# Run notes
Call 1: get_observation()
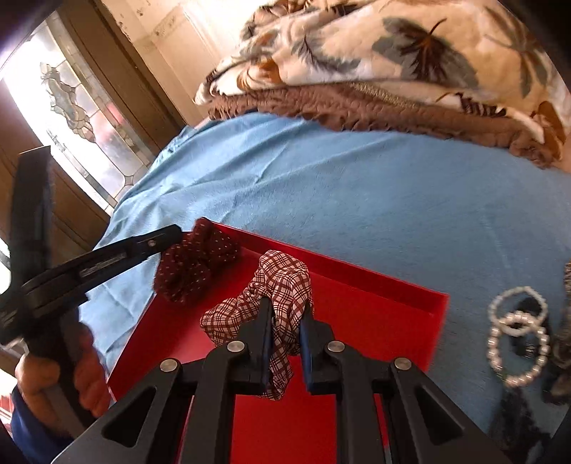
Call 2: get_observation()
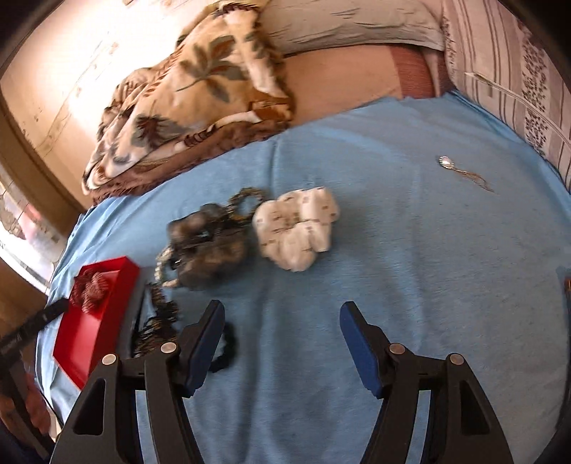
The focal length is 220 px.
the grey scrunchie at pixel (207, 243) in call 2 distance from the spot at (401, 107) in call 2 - 0.42 metres
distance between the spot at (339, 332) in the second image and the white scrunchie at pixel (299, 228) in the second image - 0.09 metres
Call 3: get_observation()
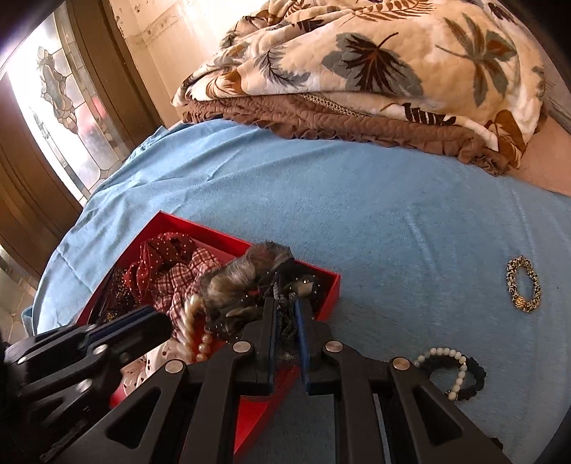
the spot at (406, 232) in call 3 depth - 0.19 metres
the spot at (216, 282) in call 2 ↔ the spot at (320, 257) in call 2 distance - 0.12 metres
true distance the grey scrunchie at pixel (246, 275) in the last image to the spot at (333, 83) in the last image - 0.30 metres
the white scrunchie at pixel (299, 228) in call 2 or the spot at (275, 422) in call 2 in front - the spot at (275, 422) in call 2
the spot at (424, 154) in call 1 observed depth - 0.22 metres
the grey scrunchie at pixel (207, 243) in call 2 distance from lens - 0.21 metres
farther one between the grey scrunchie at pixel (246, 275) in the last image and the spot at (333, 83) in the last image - the spot at (333, 83) in the last image
